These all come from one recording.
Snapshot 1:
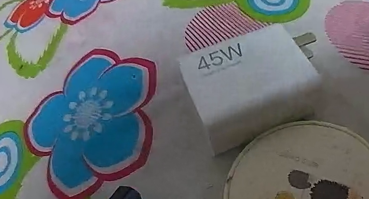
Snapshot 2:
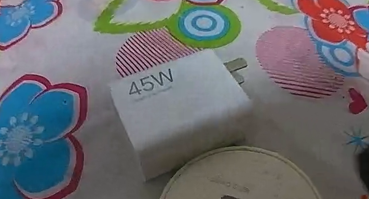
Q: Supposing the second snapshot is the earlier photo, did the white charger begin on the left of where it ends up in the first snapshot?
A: yes
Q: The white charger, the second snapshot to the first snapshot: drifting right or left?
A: right
